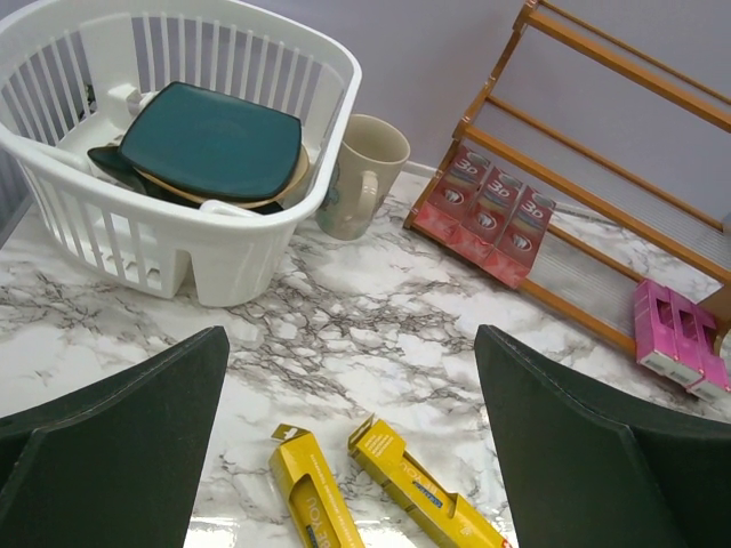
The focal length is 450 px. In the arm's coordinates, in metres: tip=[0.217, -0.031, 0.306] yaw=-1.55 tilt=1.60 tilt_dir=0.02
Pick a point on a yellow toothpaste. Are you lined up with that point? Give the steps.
Yellow toothpaste: pixel (323, 522)
Where the gripper would land if lowered straight down: (250, 531)
Offset right in the image ≈ 0.054 m
Offset up in the image ≈ 0.004 m
Image right, in the arm's axes = (cos(yaw), sin(yaw)) = (cos(-1.55), sin(-1.55)) = (0.021, -1.000)
Image up, in the arm's axes = (-sin(yaw), cos(yaw)) = (1.000, 0.021)
Move = offset right * image right + offset up * image up = 0.054 * (0.021, -1.000) + 0.004 * (1.000, 0.021) = (0.005, -0.054) m
Target = tip + move = (0.217, -0.031) + (0.005, -0.054) = (0.222, -0.085) m
Length of the move = sqrt(0.005^2 + (-0.054)^2) = 0.054 m
Lined up (within 0.02 m)? 0.054 >= 0.02, so no
